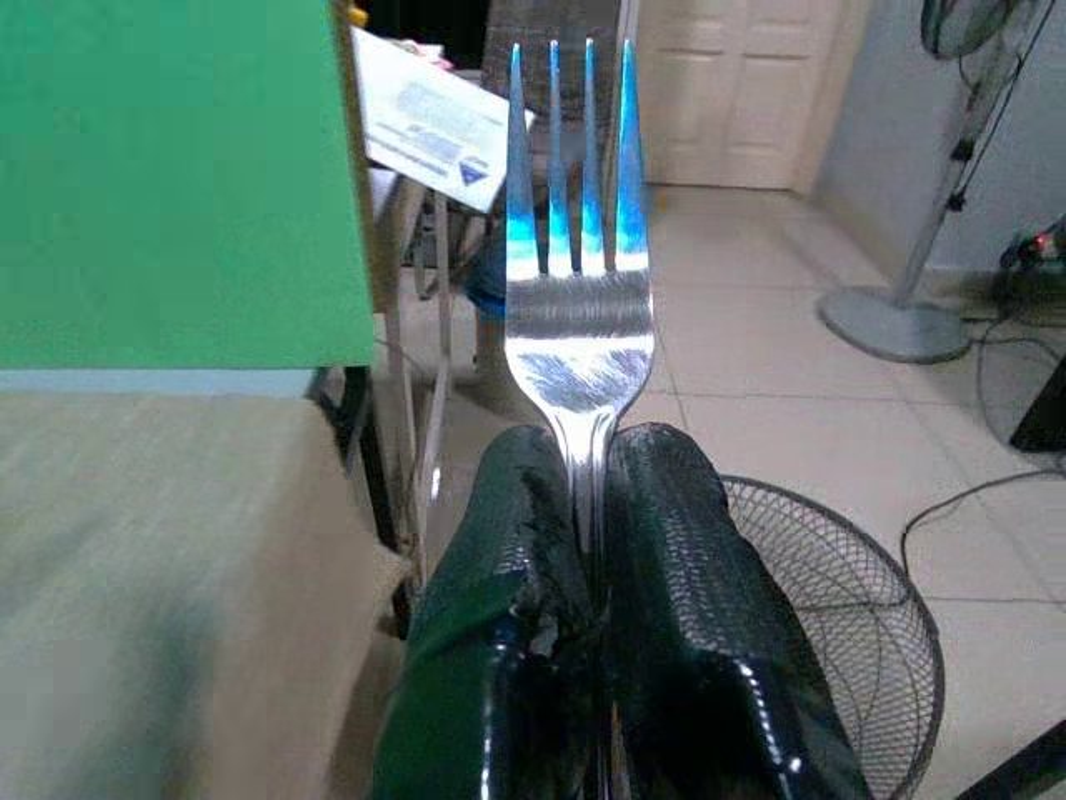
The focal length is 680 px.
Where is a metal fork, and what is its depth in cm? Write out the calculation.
Position in the image: (578, 345)
Edge pixels: (505, 325), (652, 325)
Size in pixels = 652 - 505 = 147 px
Actual size ≈ 2.5 cm
Depth = focal length · actual size / size in pixels = 680 · 2.5 / 147 = 11.6 cm
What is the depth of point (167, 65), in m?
0.257
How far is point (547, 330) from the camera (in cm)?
11.2
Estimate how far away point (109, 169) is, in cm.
28.1
